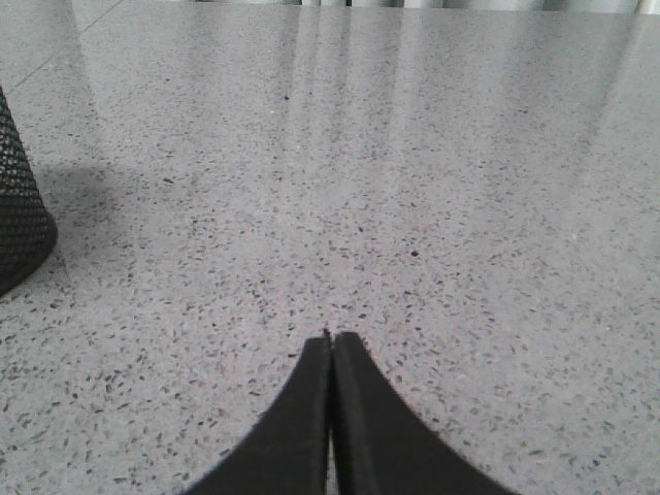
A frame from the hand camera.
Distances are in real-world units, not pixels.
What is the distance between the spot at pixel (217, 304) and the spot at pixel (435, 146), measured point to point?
about 167 mm
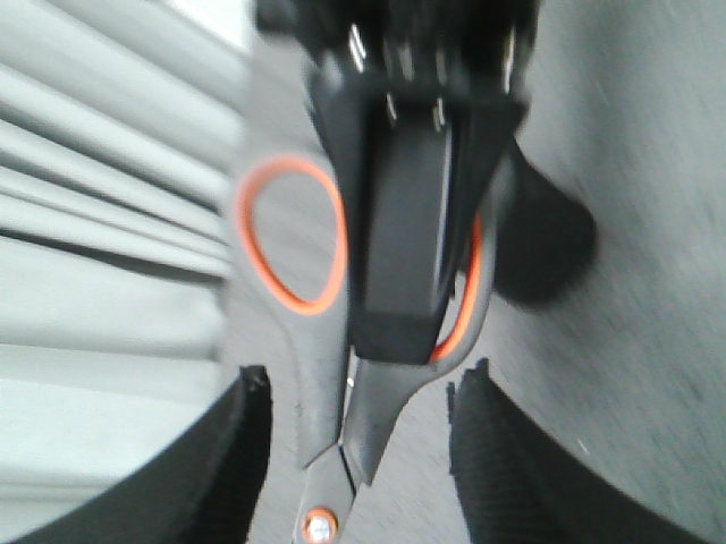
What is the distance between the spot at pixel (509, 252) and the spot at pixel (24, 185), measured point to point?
about 468 mm
